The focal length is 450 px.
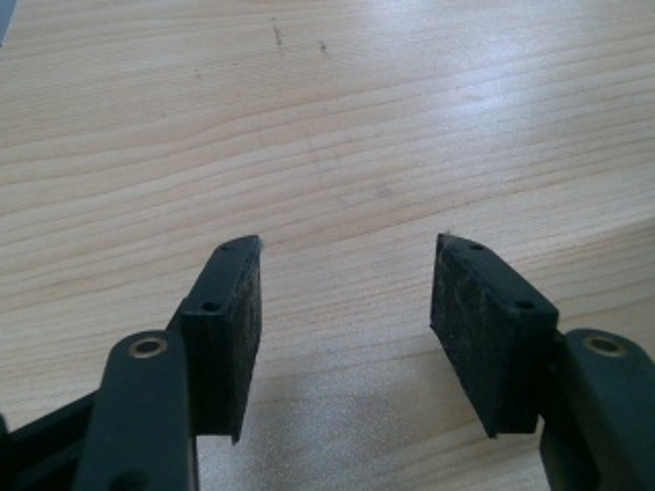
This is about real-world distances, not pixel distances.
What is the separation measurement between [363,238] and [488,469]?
0.249 feet

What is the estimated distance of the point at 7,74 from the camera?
0.22m

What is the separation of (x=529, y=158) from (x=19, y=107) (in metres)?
0.23

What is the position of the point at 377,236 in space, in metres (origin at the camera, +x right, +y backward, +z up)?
(0.017, -0.152, 0.003)

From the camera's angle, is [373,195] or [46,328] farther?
[373,195]

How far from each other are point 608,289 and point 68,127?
21.9 cm

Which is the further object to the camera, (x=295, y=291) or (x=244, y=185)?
(x=244, y=185)

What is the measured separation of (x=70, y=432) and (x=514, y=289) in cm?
7.4

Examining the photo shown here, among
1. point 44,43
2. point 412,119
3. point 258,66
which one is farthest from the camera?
point 44,43

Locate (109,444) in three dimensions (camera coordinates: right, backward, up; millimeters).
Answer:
(-25, -49, -23)

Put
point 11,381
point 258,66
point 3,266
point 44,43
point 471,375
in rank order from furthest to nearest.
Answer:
point 44,43, point 258,66, point 3,266, point 11,381, point 471,375

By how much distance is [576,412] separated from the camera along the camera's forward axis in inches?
2.46

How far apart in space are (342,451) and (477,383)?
4.5 centimetres

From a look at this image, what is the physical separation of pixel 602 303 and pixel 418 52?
144mm

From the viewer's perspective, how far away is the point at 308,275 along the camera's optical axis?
14.4cm

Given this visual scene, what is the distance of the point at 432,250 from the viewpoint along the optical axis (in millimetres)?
149

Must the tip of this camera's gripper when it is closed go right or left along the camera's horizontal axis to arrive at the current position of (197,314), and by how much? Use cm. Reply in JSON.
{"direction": "left", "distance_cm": 2.4}

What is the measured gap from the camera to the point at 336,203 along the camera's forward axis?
162 mm

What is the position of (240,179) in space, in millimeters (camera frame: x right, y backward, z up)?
(-34, -170, 26)

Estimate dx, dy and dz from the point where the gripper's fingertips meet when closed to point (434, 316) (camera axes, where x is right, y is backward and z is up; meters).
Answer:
(0.027, -0.014, -0.013)

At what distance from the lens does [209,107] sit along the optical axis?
19.7 cm

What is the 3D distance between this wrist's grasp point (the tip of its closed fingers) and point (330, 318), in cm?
2.5

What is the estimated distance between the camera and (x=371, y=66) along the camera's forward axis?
0.21 m

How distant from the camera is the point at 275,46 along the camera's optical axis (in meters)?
0.23

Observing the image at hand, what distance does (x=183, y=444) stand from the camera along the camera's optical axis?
0.05m

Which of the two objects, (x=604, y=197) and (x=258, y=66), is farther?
(x=258, y=66)

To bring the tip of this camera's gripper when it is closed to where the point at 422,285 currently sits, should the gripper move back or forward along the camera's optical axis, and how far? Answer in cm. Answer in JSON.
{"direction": "forward", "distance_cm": 2.7}
